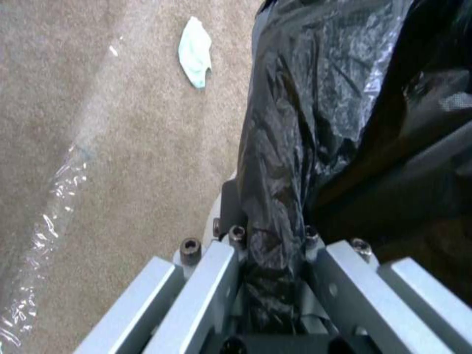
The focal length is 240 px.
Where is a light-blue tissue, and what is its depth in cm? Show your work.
Location: (196, 52)
Opposite edges: (177, 52), (209, 52)
Size in the image = 209 − 177 = 32 px
Physical size ≈ 7.2 cm
Distance from the camera = focal length × physical size ÷ size in the image = 240 × 7.2 ÷ 32 = 54.0 cm
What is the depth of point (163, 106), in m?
0.462
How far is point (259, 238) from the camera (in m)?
0.092
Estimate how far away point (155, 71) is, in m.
0.473
